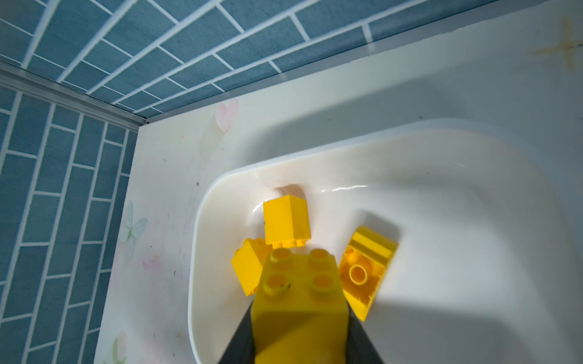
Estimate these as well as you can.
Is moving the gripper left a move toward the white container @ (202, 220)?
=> Yes.
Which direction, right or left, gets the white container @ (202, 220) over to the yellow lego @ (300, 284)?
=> right
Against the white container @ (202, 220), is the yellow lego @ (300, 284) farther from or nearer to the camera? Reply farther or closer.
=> closer
